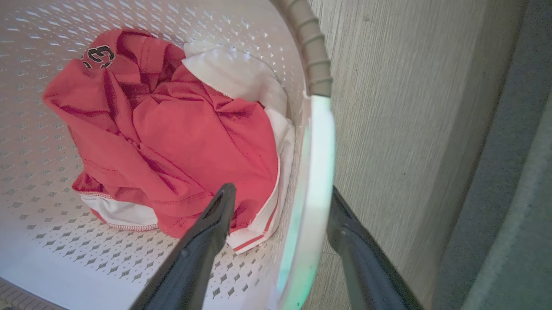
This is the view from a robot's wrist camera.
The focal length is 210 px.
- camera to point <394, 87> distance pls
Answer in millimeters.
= 225
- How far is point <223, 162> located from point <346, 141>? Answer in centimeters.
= 14.1
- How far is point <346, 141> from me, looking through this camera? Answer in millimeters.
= 241
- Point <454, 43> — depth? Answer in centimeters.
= 21.0
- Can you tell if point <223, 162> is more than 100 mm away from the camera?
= Yes
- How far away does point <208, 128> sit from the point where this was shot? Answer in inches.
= 7.0
